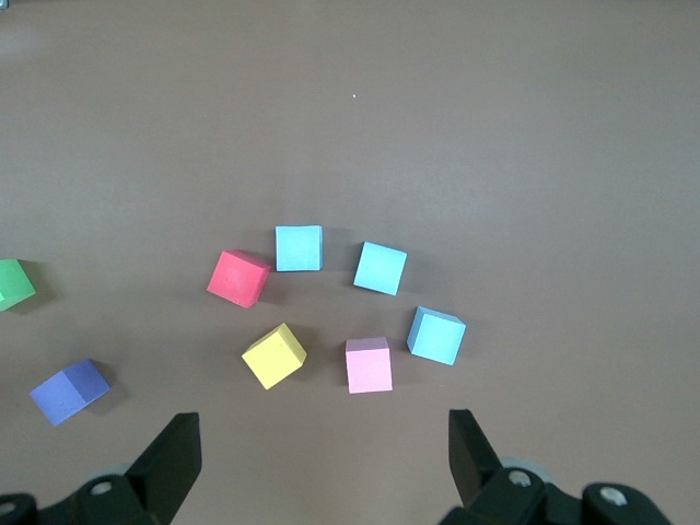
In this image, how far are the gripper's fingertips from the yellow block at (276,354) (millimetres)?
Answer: 435 mm
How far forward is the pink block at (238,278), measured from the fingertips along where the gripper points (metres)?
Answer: 0.419 m
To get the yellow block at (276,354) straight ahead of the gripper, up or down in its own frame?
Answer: Down
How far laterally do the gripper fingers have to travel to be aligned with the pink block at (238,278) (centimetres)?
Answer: Left: 14.1 cm
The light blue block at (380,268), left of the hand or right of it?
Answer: Right
